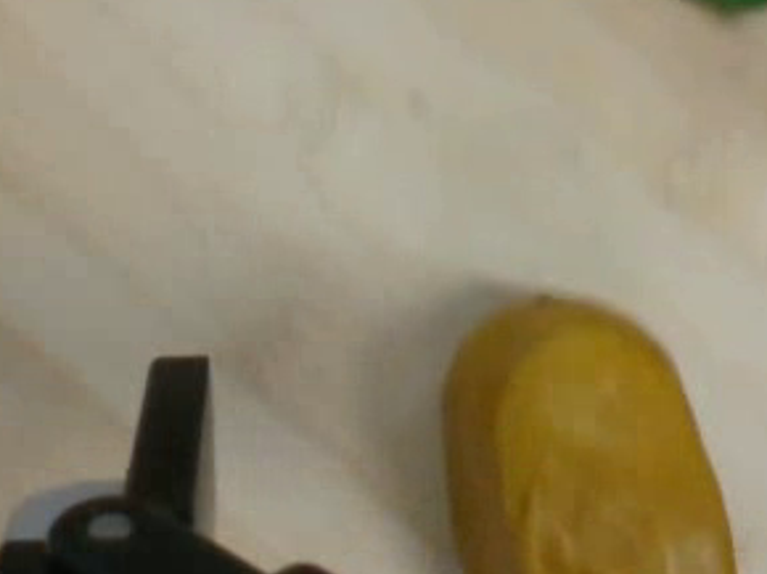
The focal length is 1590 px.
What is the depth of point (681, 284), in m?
0.367
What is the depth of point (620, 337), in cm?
33.7
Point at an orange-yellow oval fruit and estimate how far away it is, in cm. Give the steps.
Position in the image: (591, 517)
Endpoints: (450, 491), (707, 462)
Apparent size = sqrt((707 - 450)^2 + (491 - 462)^2) = 259 px
Physical size ≈ 5.4 cm
Distance = focal length * physical size / apparent size = 1590 * 5.4 / 259 = 33.2 cm
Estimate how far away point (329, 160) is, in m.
0.367
